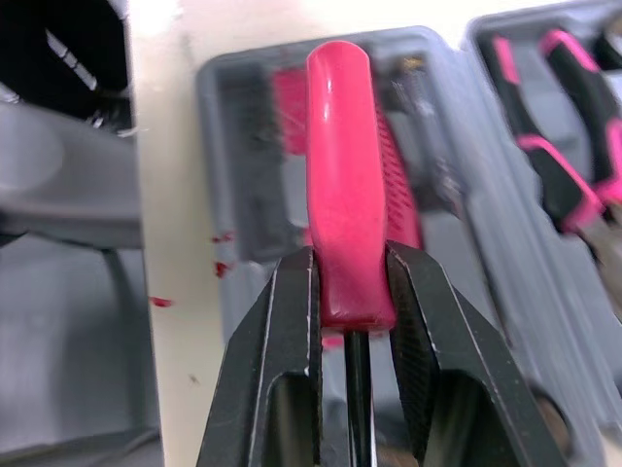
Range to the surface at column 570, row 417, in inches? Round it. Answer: Approximately 5in.
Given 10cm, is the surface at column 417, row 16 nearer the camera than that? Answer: No.
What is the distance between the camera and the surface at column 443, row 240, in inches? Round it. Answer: It's roughly 6in from the lens.
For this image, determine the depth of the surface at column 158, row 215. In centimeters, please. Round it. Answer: The camera is 17cm from the surface at column 158, row 215.
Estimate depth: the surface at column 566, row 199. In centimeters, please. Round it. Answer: I'd say 15cm.
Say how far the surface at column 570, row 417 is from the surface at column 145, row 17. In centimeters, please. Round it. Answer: Around 27cm.
